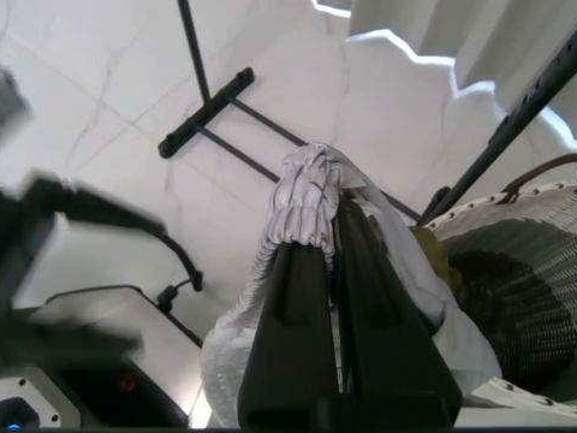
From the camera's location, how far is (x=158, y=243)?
1.039 m

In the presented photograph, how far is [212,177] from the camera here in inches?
44.75

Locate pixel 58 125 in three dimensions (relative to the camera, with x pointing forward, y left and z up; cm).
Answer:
(121.2, 71.8, 28.4)

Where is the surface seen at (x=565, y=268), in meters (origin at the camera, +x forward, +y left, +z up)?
(0.794, -0.574, -0.108)

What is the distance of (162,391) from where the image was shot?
0.663 meters

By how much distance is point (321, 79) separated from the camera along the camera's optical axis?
4.251 ft

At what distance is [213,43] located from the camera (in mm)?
1363

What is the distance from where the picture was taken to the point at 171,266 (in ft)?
3.349

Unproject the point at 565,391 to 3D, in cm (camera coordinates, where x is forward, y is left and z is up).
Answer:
(67.8, -49.2, -31.0)

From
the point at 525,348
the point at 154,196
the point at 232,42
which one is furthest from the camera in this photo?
the point at 232,42

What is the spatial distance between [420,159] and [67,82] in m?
1.172

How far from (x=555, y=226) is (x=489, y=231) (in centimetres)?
11.8

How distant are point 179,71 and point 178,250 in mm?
644

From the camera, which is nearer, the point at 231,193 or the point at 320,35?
the point at 231,193

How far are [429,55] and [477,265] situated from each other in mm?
774

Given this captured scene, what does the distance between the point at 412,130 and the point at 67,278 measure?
1072 mm

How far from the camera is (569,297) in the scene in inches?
32.10

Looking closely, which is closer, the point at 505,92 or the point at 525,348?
the point at 525,348

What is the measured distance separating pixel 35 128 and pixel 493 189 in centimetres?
140.1

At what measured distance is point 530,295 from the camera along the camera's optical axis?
87.9 centimetres

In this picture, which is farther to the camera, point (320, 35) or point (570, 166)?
point (320, 35)

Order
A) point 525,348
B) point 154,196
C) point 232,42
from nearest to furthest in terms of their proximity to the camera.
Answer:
point 525,348
point 154,196
point 232,42

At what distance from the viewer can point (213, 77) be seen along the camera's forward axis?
1.296 m
